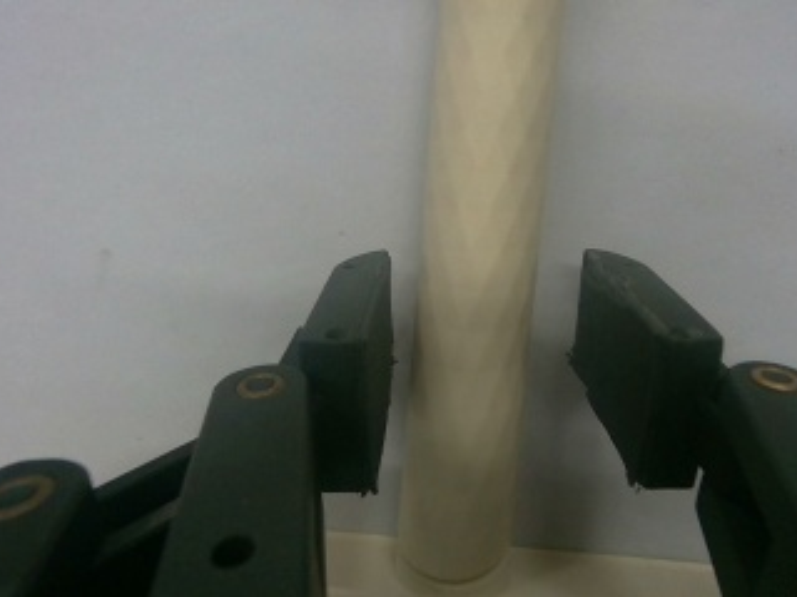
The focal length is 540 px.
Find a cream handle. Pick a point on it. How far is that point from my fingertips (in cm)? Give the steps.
Where the fingertips would meet: pixel (490, 329), depth ≈ 11.2 cm
Cream handle: pixel (481, 287), depth ≈ 8.7 cm
Forward = object depth − fingertip depth = 8.7 − 11.2 = -2.5 cm
Right of the fingertips ≈ -0.3 cm
Down from the fingertips ≈ -0.8 cm
Total distance = √(forward² + right² + down²) = √((-2.5)² + (-0.3)² + (-0.8)²) = 2.6 cm
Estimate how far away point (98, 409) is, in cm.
11.3
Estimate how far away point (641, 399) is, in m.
0.073
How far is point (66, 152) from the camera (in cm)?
11.6
